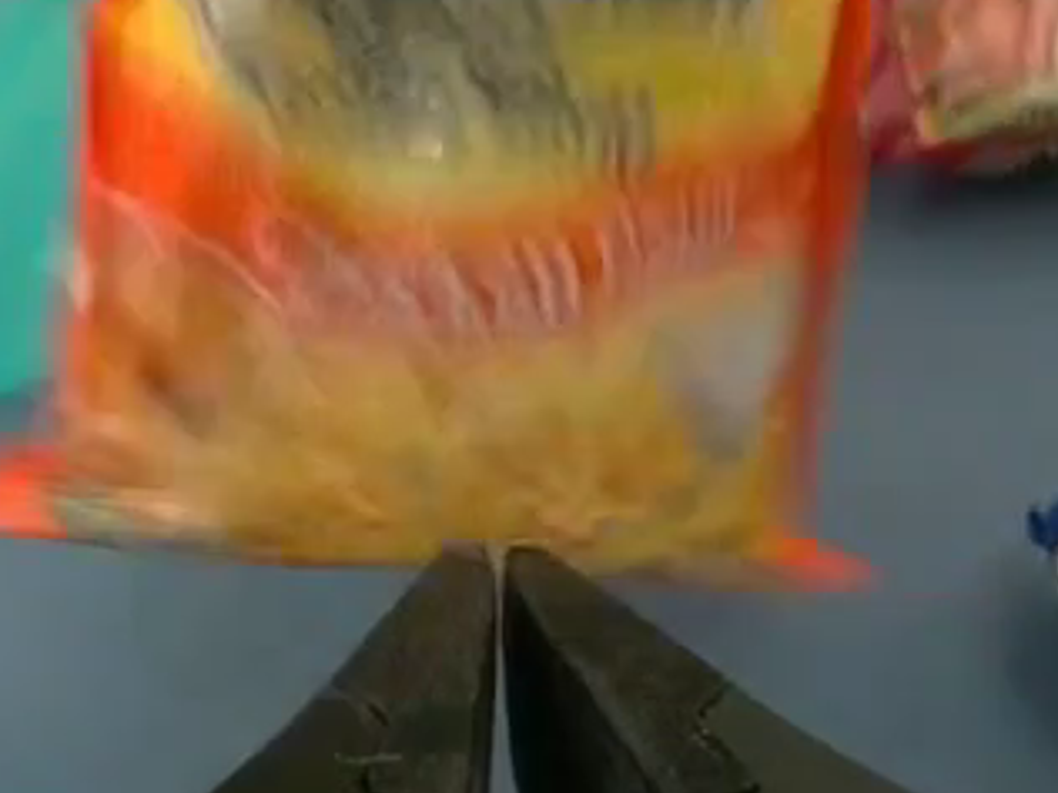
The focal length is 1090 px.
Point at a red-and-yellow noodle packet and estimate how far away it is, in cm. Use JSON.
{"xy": [467, 209], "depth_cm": 14.6}
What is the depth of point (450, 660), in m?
0.078
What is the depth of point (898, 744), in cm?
19.1
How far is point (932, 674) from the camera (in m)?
0.195
